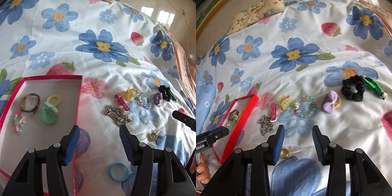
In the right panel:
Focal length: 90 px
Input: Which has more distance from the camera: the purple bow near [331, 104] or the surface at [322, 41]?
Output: The surface at [322, 41]
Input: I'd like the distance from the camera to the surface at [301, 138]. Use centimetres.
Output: 17.7 centimetres
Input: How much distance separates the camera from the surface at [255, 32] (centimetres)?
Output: 43.5 centimetres
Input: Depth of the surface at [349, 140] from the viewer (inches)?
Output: 5.0 inches
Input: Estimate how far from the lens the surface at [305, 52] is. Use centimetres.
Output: 44.5 centimetres
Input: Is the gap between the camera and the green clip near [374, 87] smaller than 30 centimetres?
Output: Yes
